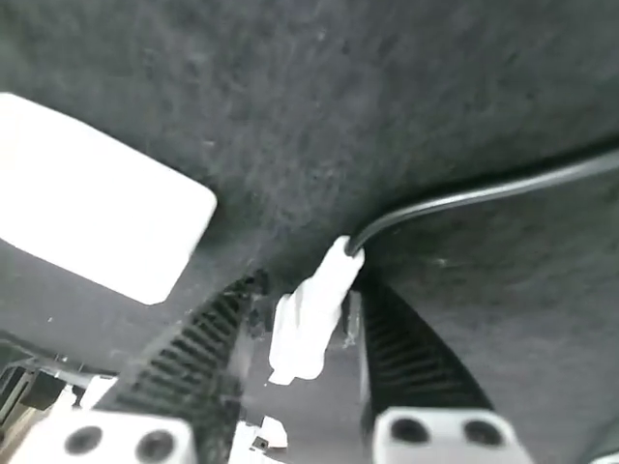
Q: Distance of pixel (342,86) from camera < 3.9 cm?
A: no
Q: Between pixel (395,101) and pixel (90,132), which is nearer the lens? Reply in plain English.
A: The nearer one is pixel (395,101).
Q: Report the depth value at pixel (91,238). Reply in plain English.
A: About 10.3 cm.
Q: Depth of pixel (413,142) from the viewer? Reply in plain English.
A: 7.4 cm or so.
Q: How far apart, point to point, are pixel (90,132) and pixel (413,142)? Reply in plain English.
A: They're about 6.7 cm apart.
